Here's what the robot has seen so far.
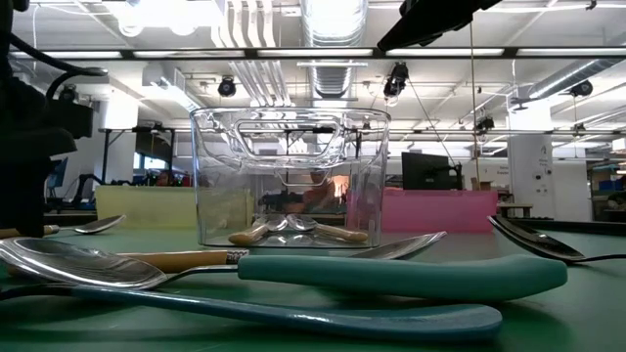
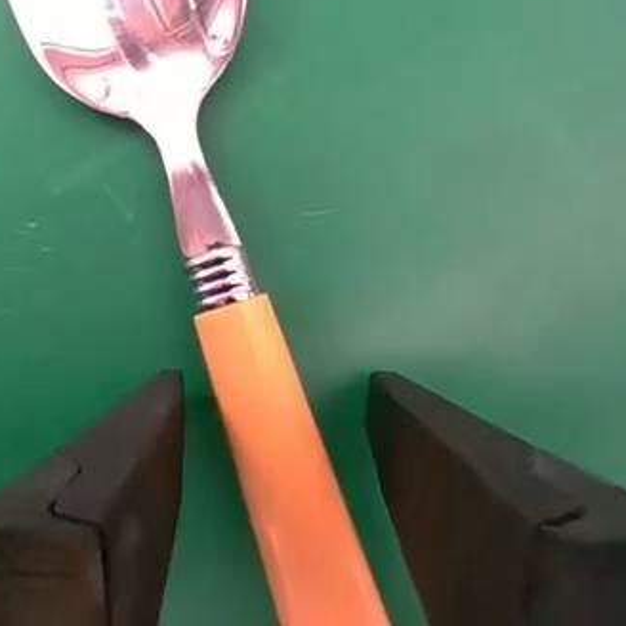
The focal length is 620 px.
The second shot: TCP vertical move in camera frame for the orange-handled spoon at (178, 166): up
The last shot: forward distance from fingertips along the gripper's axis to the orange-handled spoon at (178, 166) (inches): 0.5
